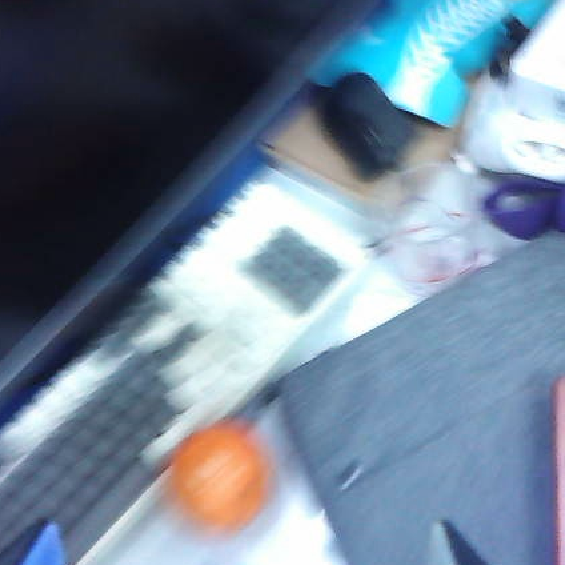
How much is the width of the orange in inches? Format: JSON
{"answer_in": 2.7}
What's the distance from my viewpoint to the orange in inches? Format: JSON
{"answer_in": 16.7}
What's the depth to the keyboard in inches? Format: JSON
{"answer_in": 20.2}
Distance of the orange at 219,465 relative to the keyboard at 199,341 in inches? Format: JSON
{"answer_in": 4.8}
